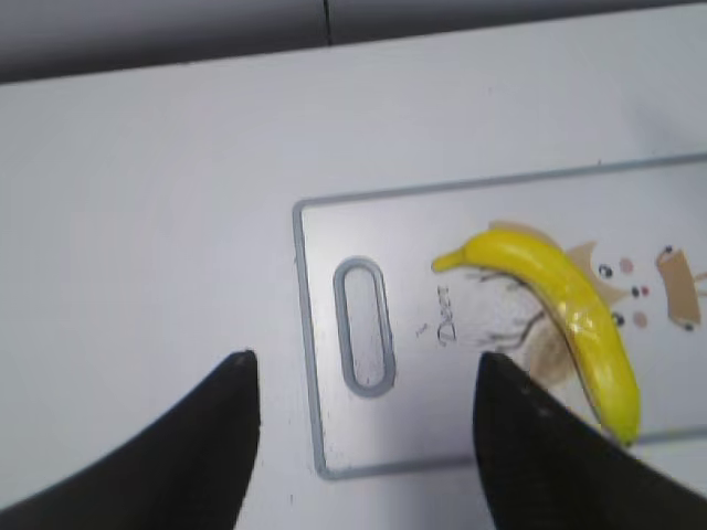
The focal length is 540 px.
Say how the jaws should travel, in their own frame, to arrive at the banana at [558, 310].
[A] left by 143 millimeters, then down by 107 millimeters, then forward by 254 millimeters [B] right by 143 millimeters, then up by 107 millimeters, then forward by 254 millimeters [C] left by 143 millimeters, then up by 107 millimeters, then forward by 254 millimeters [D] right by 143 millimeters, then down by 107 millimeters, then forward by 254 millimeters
D
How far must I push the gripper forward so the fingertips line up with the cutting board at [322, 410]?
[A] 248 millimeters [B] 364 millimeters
A
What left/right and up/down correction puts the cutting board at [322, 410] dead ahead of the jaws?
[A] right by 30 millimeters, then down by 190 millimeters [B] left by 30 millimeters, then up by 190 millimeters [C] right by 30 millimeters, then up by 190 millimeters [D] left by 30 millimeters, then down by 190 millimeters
D
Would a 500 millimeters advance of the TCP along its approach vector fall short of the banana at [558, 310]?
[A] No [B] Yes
A
